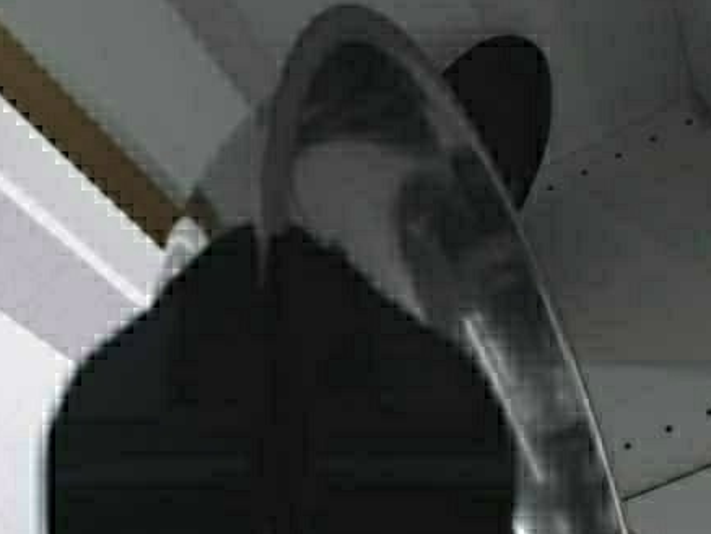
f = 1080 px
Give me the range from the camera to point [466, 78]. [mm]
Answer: 724
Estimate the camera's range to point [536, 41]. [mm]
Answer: 769
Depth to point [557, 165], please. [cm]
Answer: 84.6
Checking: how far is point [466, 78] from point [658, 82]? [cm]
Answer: 18.1
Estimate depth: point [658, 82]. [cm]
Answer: 82.1
